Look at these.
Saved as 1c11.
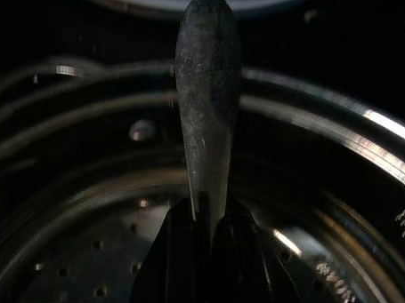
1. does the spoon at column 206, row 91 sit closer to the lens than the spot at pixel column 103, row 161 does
Yes
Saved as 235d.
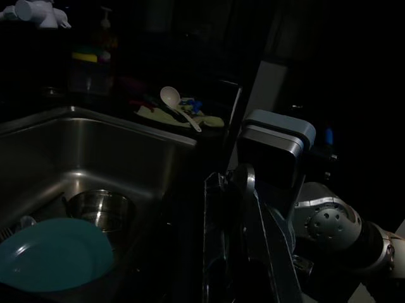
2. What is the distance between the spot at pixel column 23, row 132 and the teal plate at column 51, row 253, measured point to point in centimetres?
27
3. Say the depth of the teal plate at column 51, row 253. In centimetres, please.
45
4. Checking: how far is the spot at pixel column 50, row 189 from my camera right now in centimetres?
63
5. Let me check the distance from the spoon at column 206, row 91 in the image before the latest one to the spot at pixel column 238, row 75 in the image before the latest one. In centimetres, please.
1
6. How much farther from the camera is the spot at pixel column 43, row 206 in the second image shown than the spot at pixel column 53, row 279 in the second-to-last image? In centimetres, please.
45
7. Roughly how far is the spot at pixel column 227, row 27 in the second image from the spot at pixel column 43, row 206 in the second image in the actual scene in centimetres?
80
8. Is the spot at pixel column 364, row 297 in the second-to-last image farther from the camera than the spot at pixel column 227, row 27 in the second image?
No
